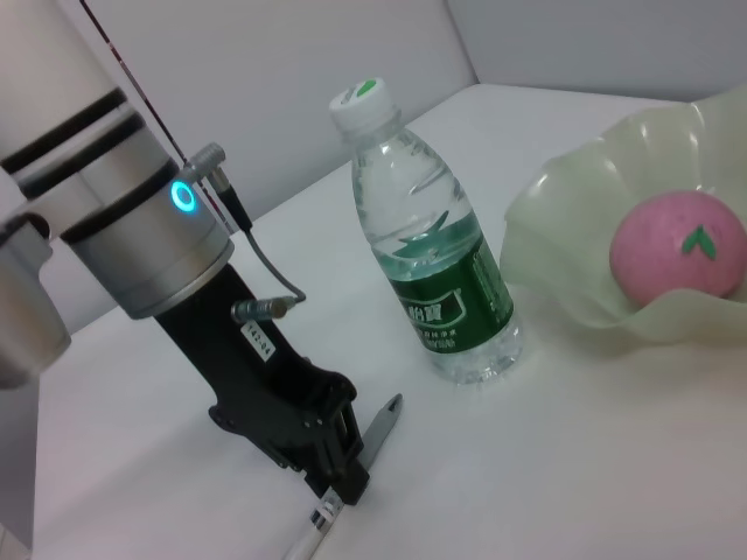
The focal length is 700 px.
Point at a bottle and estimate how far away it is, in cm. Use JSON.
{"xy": [416, 215], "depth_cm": 36.2}
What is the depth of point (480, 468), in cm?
36.1
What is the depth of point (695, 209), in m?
0.36
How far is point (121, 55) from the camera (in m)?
0.76
